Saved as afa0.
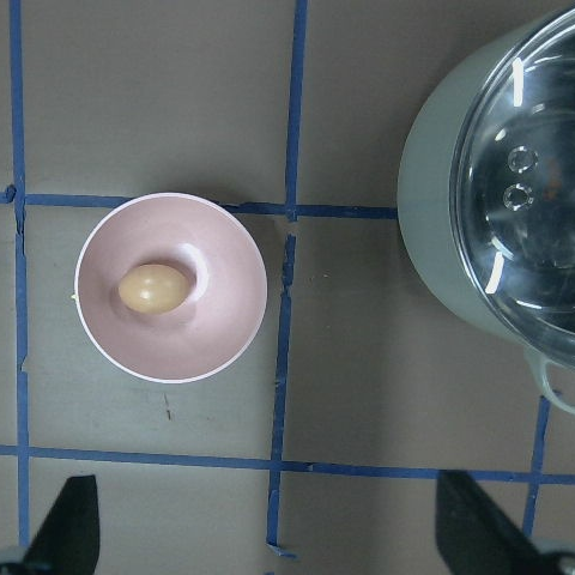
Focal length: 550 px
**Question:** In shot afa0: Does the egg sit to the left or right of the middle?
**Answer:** Left

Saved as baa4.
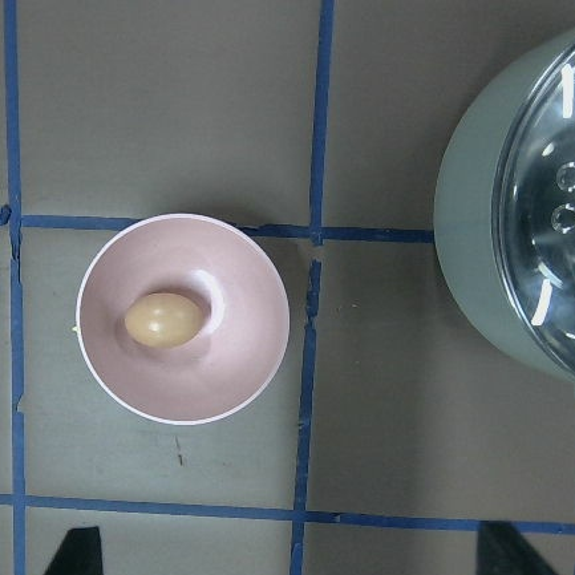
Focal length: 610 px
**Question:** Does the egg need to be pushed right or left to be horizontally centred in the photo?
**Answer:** Right

